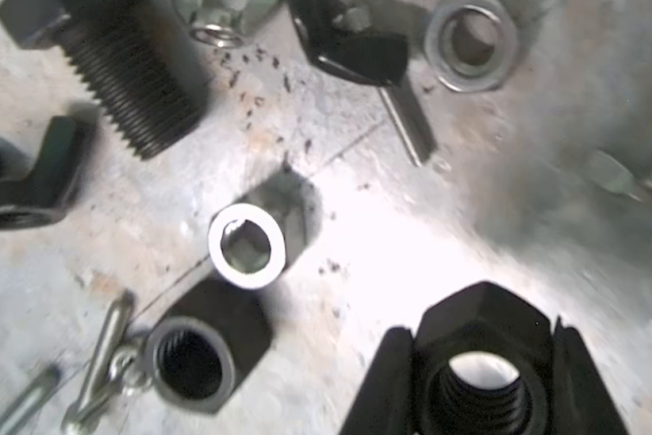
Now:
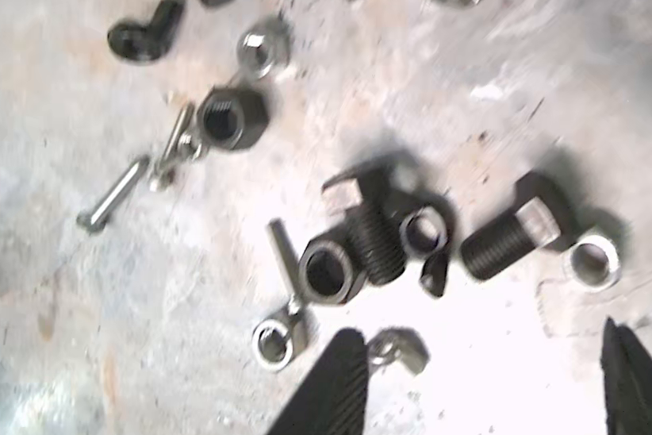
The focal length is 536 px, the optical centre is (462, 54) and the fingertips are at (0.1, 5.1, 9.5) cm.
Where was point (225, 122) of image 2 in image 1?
[200, 376]
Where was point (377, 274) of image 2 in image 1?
out of view
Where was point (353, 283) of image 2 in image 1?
out of view
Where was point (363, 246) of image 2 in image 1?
out of view
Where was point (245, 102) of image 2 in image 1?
[231, 334]
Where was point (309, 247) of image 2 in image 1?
out of view
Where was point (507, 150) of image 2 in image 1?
out of view
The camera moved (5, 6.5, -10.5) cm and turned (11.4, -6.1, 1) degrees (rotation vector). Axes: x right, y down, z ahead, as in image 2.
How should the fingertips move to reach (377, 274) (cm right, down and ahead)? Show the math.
In image 1: out of view, so can't triangulate
Depth by eye ≈ 20.0 cm
Right of the camera ≈ -3.2 cm
Down from the camera ≈ 7.7 cm
Offset = (right, down, depth) - fingertips = (-3.2, 7.7, 20.0) - (0.1, 5.1, 9.5) = (-3.3, 2.6, 10.5) cm
Would closing now pinch that exact spot? no
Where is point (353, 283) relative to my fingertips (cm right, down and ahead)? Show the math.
In image 1: out of view, so can't triangulate
Depth by eye ≈ 20.4 cm
Right of the camera ≈ -4.2 cm
Down from the camera ≈ 8.1 cm
Offset = (right, down, depth) - fingertips = (-4.2, 8.1, 20.4) - (0.1, 5.1, 9.5) = (-4.3, 3.0, 10.9) cm
Would closing now pinch that exact spot? no
